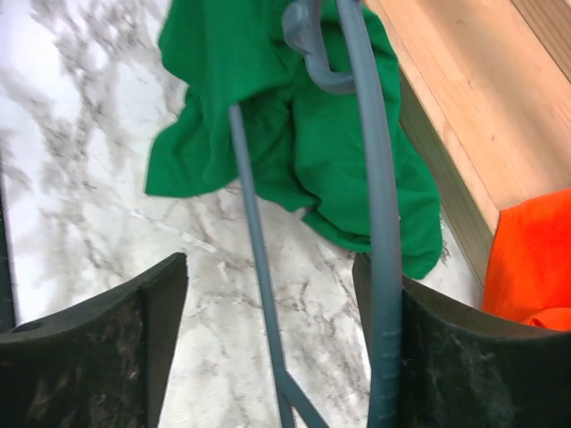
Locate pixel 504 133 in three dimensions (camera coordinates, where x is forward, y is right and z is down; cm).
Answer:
(38.0, 23.8, -9.0)

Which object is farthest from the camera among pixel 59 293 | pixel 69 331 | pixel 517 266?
pixel 59 293

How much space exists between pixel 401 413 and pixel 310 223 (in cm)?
23.5

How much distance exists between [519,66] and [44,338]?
1.686 feet

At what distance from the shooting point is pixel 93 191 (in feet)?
1.104

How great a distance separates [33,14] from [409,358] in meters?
0.526

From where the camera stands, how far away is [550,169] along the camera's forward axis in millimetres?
369

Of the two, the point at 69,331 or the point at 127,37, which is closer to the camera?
the point at 69,331

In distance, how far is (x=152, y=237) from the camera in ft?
1.067

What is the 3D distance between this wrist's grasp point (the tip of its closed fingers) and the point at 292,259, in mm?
179

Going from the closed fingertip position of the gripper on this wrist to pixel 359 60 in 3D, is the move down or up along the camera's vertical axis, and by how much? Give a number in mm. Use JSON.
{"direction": "up", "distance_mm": 64}

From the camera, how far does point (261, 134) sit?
1.094ft

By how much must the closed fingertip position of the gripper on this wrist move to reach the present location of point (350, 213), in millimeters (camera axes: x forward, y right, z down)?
(145, 59, -20)

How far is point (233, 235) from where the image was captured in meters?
0.330

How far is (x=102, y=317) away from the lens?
80mm

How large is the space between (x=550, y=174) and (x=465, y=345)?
398 millimetres

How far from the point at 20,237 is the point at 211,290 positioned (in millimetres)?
184

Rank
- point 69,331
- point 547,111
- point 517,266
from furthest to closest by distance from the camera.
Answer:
point 547,111, point 517,266, point 69,331

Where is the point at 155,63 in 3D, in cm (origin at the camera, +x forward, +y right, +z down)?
(38.9, -14.7, -17.0)

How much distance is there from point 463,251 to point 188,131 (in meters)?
0.287

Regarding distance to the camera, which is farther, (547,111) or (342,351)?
(547,111)

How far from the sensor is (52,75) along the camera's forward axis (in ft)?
1.238

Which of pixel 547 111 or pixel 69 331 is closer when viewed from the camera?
pixel 69 331

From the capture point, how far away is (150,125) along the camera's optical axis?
0.364 m

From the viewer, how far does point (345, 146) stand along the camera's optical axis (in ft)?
1.003

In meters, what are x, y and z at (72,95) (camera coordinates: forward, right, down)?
(0.370, -0.229, -0.128)

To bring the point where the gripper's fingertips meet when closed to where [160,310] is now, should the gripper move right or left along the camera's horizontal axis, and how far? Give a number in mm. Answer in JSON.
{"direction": "left", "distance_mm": 34}
